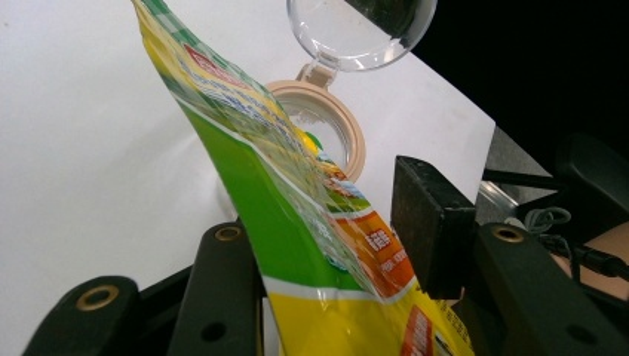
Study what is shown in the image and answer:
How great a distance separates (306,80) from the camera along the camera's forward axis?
212 mm

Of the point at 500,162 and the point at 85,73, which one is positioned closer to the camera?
the point at 85,73

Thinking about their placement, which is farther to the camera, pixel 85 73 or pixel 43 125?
pixel 85 73

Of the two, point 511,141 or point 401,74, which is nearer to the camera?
point 401,74

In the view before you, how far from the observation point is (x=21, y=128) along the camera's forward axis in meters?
0.22

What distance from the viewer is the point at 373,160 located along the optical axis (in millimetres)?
328

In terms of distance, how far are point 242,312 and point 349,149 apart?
0.526 feet

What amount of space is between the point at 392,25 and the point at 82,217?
0.757 ft

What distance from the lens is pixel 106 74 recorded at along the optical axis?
254mm

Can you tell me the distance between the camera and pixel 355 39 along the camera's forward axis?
7.68 inches

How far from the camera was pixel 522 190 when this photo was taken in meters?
1.43

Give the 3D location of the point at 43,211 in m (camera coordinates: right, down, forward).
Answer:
(-0.172, 0.022, 0.204)

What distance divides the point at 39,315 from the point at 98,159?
102mm

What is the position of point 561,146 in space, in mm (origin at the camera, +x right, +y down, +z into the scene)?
(288, -36, 368)

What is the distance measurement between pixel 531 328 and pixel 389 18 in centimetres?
17.8

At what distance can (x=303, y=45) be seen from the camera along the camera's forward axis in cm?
19.0

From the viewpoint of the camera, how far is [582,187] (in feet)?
1.15
